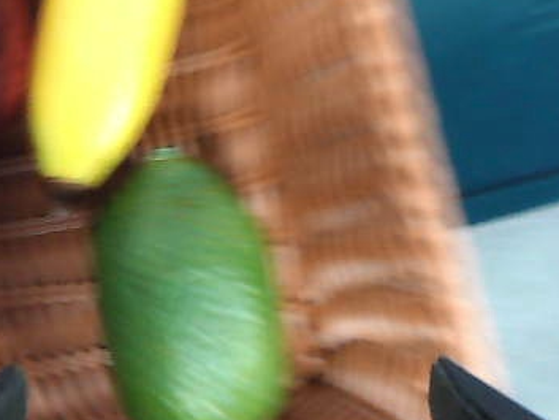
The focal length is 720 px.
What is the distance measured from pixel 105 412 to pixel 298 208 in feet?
0.295

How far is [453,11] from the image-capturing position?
0.268 m

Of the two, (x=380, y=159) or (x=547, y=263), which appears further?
(x=547, y=263)

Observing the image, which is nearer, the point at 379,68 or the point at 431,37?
the point at 379,68

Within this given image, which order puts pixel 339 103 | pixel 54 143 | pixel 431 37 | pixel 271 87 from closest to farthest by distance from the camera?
pixel 54 143 < pixel 339 103 < pixel 271 87 < pixel 431 37

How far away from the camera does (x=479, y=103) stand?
0.267m

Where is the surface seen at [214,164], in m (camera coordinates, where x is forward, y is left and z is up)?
(0.238, 0.022, 0.015)

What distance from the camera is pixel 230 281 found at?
179 millimetres

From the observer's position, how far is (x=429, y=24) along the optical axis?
0.871 ft

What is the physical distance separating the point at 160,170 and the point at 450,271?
0.265 feet

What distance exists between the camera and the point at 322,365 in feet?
0.780

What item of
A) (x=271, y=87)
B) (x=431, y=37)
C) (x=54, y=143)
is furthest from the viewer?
(x=431, y=37)

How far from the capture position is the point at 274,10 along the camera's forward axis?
0.229 metres

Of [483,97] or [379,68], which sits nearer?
[379,68]

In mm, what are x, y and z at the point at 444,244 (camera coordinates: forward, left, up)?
(193, -43, -9)

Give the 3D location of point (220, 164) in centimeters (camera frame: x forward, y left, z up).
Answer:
(23.8, 2.0, 1.5)

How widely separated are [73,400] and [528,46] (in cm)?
20.2

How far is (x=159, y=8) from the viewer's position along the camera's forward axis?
0.200 meters

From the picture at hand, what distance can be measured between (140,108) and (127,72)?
11 mm

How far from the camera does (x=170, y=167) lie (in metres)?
0.190

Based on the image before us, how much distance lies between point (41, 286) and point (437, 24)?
0.166 meters

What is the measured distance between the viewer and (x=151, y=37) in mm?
199
